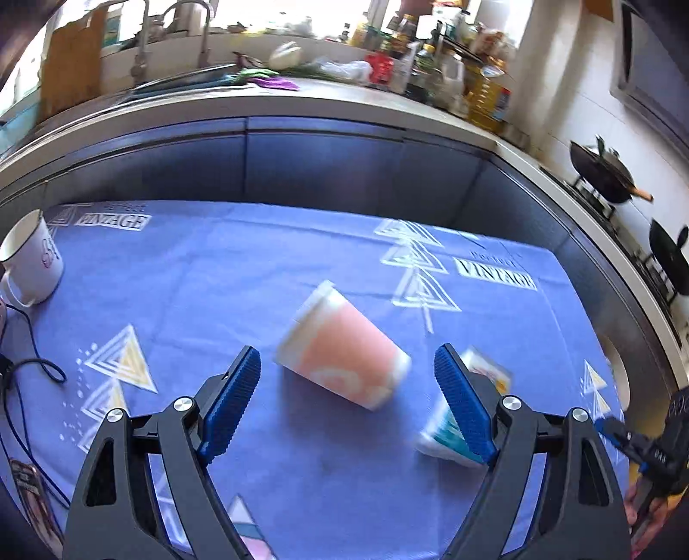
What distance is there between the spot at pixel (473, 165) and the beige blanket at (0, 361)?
can't see any beige blanket
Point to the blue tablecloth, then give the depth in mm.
(267, 267), 276 mm
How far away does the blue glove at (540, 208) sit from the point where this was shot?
can't see any blue glove
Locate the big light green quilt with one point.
not in view
